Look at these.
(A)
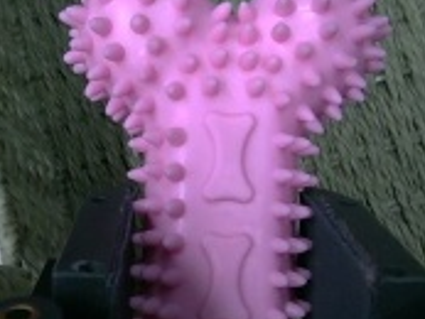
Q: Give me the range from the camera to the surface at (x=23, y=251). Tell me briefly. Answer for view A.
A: Close to 5.9 inches.
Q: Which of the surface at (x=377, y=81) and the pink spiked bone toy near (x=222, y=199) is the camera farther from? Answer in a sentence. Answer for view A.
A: The surface at (x=377, y=81) is farther.
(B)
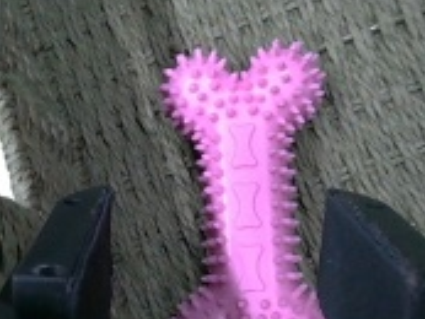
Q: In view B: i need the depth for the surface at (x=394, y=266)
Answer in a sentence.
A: That's 3.1 inches.
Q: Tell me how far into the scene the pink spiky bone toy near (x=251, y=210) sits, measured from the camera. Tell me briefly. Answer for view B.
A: 7.0 inches from the camera.
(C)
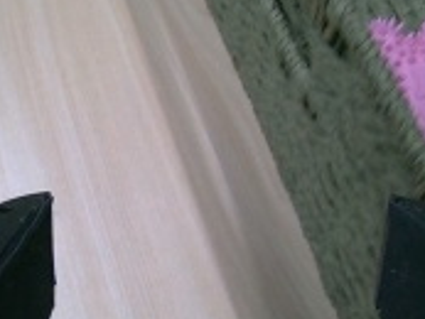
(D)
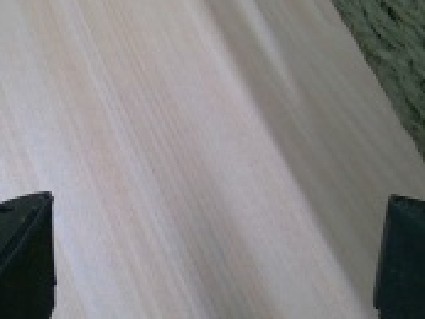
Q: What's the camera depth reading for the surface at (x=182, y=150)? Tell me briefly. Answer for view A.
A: 3.5 inches from the camera.
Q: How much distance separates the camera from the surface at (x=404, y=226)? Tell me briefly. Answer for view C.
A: Around 3.7 inches.
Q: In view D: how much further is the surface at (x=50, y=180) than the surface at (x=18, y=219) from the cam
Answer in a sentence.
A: My estimate is 4.1 inches.
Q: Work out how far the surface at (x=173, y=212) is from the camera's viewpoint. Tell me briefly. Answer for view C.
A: 10.1 inches or so.
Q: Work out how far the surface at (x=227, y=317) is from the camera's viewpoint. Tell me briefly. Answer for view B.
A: Roughly 6.7 inches.
